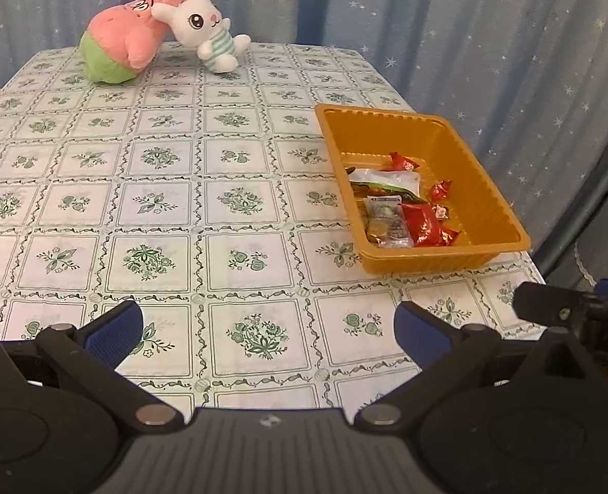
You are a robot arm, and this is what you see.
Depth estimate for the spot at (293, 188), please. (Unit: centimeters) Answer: 47.5 cm
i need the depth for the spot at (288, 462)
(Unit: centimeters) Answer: 5.3 cm
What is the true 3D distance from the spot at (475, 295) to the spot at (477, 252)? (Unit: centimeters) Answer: 6.8 cm
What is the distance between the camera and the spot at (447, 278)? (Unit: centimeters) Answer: 41.9 cm
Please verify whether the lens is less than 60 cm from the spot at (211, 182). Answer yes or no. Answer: yes
